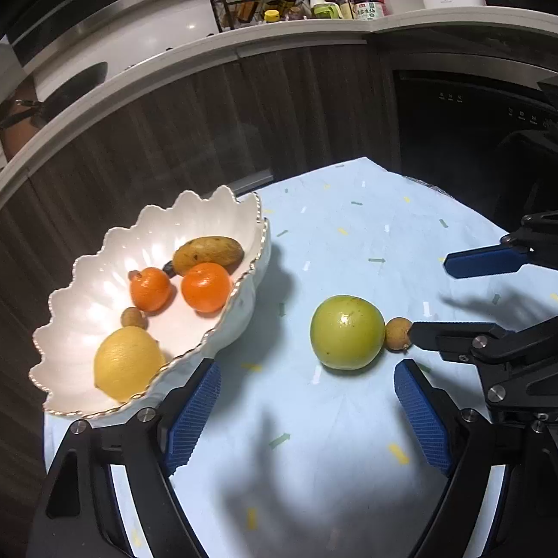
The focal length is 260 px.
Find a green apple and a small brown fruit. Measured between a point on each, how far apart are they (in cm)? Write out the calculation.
Green apple: pixel (347, 326), depth ≈ 14.8 cm
Small brown fruit: pixel (396, 340), depth ≈ 16.4 cm
Difference in the image plane ≈ 3.8 cm
Depth difference = 16.4 − 14.8 = 1.6 cm
Straight-line distance = √(difference in the image plane² + depth difference²) = √(3.8² + 1.6²) = 4.1 cm
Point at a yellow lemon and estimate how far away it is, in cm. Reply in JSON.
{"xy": [129, 357], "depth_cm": 14.8}
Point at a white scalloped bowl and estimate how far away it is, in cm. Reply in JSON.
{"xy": [86, 308], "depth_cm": 23.8}
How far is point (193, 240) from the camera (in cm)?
23.1
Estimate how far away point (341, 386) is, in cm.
16.4
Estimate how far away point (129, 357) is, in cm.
14.8
